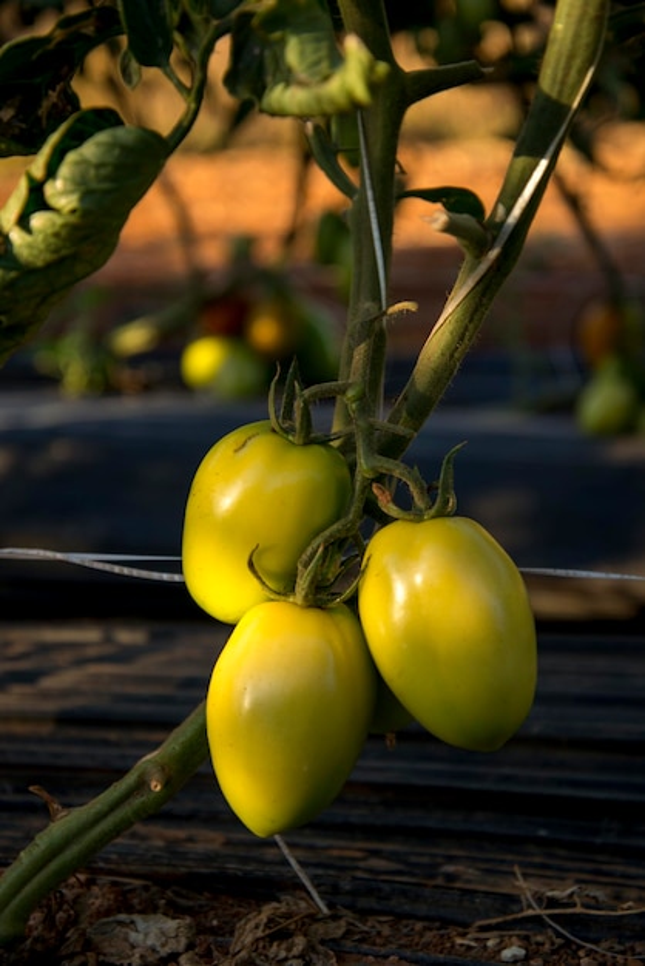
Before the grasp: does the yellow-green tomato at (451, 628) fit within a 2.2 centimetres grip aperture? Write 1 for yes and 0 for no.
0

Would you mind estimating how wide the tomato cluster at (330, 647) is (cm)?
~10.2 centimetres

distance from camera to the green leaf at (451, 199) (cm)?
~68.6 centimetres

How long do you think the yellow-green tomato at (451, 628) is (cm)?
~7.2 centimetres

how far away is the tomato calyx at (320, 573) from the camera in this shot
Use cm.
~61.4 centimetres

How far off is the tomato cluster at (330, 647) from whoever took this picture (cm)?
~60.5 centimetres

